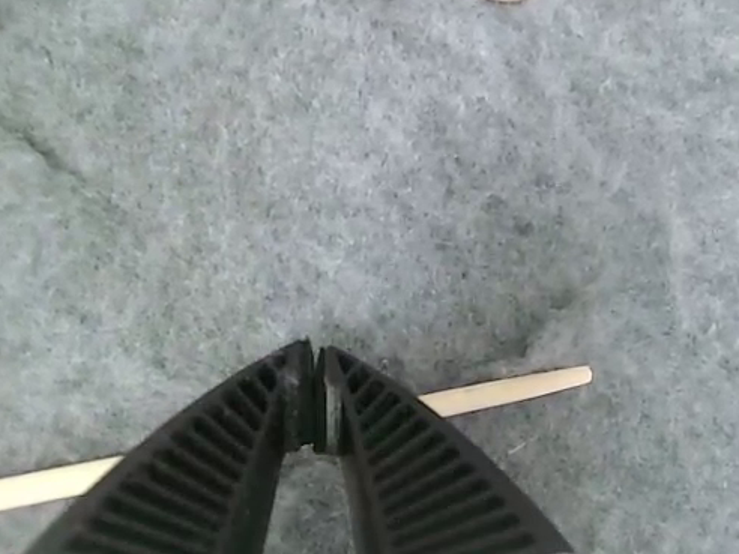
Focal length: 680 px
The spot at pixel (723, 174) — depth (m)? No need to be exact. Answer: ~0.19 m
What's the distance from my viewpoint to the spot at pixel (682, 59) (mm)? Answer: ~195 mm
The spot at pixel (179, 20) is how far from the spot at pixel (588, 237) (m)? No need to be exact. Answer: ~0.11 m
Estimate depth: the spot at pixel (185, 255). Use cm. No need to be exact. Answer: ~15 cm
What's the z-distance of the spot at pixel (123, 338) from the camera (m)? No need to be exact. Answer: ~0.14 m
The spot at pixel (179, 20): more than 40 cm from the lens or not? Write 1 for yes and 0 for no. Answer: 0
